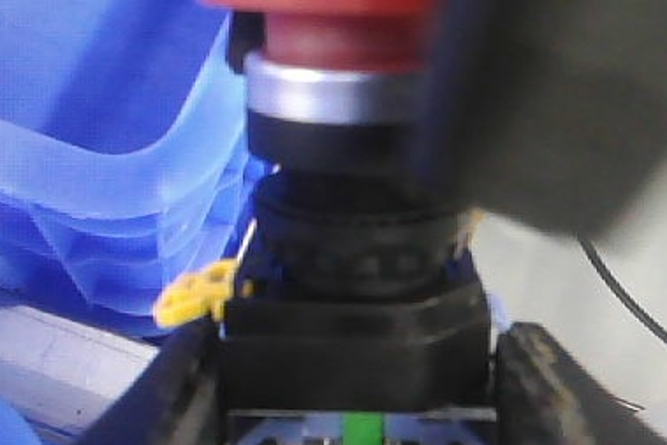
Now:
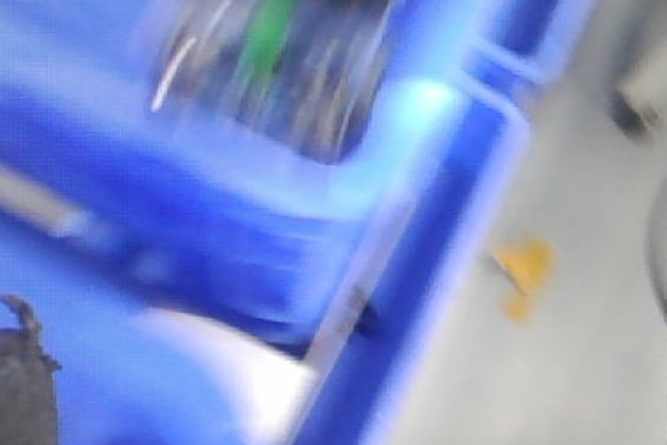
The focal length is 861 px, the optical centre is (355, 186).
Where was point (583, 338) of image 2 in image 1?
[528, 268]
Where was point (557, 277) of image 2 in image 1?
hidden
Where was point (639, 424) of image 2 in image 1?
[590, 346]
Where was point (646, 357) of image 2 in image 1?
[591, 280]
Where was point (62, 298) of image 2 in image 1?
out of view
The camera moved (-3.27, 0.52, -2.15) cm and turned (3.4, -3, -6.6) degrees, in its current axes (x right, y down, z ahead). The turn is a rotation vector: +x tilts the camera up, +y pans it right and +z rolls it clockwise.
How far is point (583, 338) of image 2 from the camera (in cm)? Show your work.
In image 1: (528, 268)
Lens distortion: small
With the camera's turn undone = (528, 268) rotated by (-3.4, 3, 6.6) degrees = (563, 344)
Disparity in x = 563 − 583 = -20 px
Pixels from centre = 563 − 355 = 208 px
Depth = (focal length × move right − pixels from centre × move ahead) / disparity = (861 × (-3.27) − 208 × (-2.15)) / (-20) = (-2815.47 − (-447.2)) / (-20) = -2368.27 / (-20) = 118.4 cm
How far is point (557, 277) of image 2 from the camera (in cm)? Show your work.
In image 1: hidden, so can't triangulate
Depth ≈ 123.2 cm
